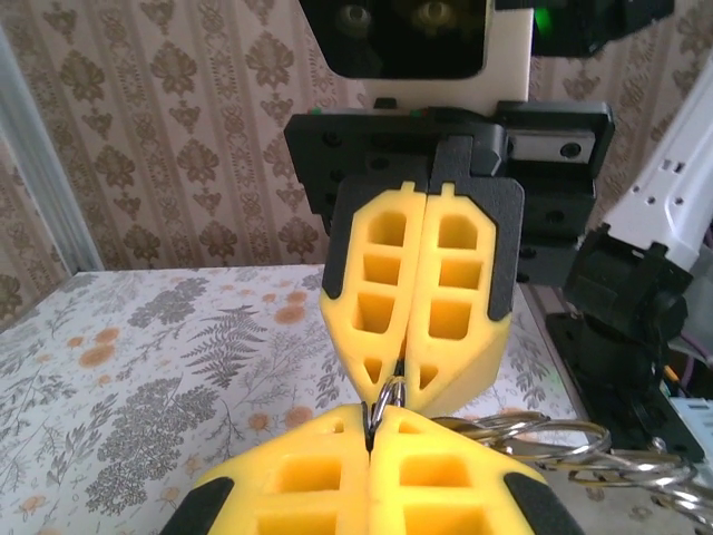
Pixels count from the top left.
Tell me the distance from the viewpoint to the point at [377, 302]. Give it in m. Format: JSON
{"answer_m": 0.116}

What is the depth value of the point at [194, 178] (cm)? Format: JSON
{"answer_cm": 69.3}

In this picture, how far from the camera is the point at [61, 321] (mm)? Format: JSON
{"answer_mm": 600}

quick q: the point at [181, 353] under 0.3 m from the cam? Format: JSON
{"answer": false}

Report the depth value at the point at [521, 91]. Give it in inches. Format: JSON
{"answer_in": 5.2}

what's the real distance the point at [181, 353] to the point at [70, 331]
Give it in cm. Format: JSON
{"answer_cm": 18.4}

